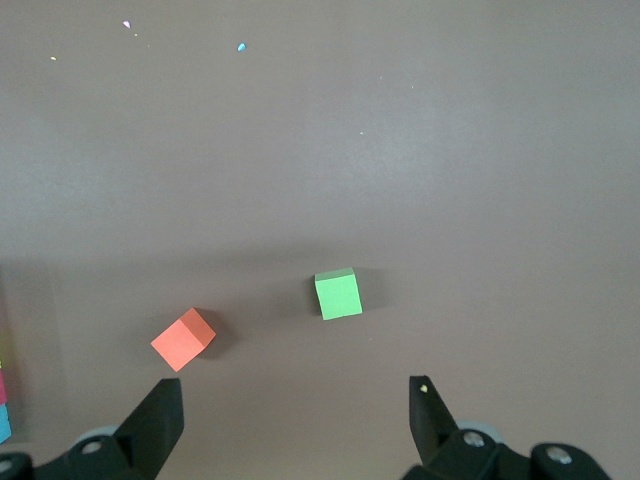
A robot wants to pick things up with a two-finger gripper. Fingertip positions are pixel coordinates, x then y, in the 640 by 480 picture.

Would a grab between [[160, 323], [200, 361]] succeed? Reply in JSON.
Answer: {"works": true}

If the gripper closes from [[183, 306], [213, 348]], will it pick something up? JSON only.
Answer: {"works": true}

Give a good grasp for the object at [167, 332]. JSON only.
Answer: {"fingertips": [[166, 318], [202, 358]]}

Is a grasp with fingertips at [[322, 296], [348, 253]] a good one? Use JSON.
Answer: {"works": false, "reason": "finger_hits_object"}

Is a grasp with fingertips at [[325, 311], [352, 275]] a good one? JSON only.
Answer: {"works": false, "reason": "too_narrow"}

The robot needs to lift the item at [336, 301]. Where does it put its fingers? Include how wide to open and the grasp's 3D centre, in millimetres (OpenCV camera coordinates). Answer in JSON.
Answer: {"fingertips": [[313, 297], [363, 286]], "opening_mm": 78, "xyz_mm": [25, 77, 594]}

